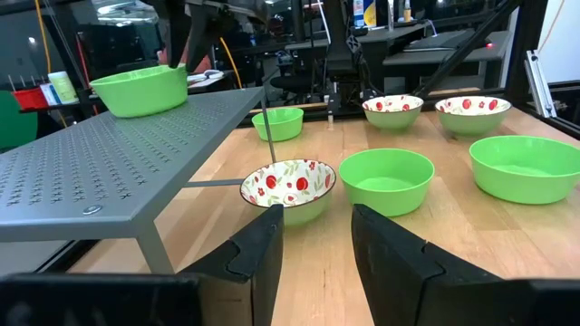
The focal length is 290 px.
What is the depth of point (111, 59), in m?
2.51
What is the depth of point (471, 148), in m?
0.40
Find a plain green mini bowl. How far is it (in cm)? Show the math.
Pixel: (141, 91)
Edge pixels: (103, 100), (185, 83)
Size in the image = sqrt((185 - 103)**2 + (100 - 83)**2) = 84 px
True size ~ 10.0 cm
Distance from the camera = focal length * true size / size in the image = 290 * 10.0 / 84 = 34.5 cm
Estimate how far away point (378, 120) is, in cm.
59.0
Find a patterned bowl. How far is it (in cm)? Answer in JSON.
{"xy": [293, 182], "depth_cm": 42.7}
